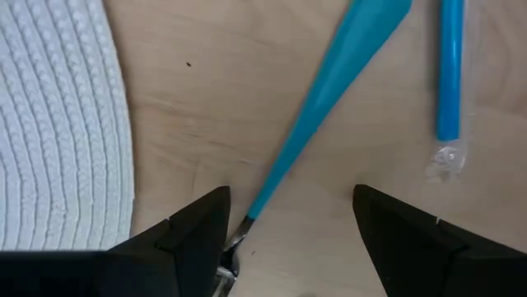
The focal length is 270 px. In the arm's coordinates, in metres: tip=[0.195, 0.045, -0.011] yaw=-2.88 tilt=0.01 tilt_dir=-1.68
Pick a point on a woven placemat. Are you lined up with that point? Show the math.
Woven placemat: pixel (57, 131)
Going straight down, the gripper lands at: (289, 193)
Offset right in the image ≈ -0.090 m
Offset up in the image ≈ 0.026 m
Image right, in the arm's axes = (cos(yaw), sin(yaw)) = (cos(-2.88), sin(-2.88)) = (-0.966, -0.259)
Image up, in the arm's axes = (-sin(yaw), cos(yaw)) = (0.259, -0.966)
Move = offset right · image right + offset up · image up = -0.090 · (-0.966, -0.259) + 0.026 · (0.259, -0.966) = (0.094, -0.002) m
Target = tip + move = (0.195, 0.045) + (0.094, -0.002) = (0.289, 0.043) m
Distance to move = √(0.094² + (-0.002)²) = 0.094 m
Lined up (within 0.02 m)? 0.094 ≥ 0.02, so no
